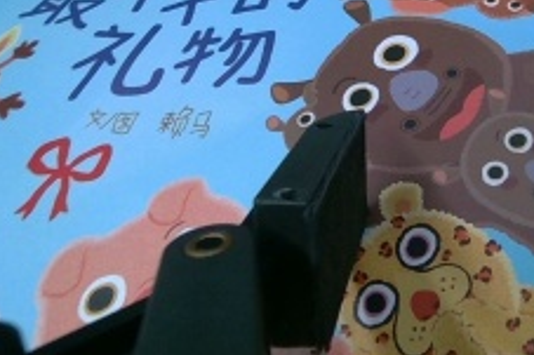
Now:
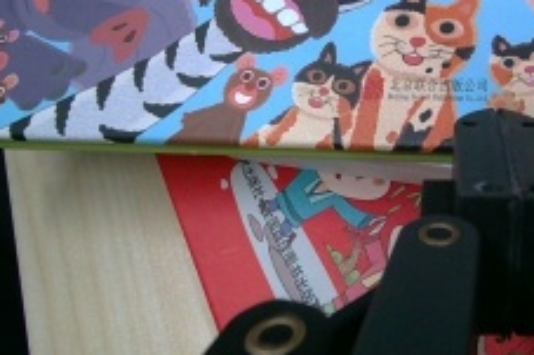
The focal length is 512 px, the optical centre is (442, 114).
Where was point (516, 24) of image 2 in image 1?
out of view
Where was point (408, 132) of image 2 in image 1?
out of view
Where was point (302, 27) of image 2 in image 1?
out of view
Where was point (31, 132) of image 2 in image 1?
out of view
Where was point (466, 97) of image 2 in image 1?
out of view
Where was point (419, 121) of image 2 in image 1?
out of view
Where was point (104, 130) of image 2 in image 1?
out of view
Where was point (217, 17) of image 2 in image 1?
out of view
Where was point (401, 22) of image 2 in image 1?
out of view
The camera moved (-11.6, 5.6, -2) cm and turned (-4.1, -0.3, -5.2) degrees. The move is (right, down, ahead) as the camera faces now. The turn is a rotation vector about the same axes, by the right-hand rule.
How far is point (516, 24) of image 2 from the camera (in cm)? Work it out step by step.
In image 1: out of view, so can't triangulate
Estimated depth ≈ 10.6 cm
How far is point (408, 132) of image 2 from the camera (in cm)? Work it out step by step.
In image 1: out of view, so can't triangulate
Estimated depth ≈ 9.9 cm
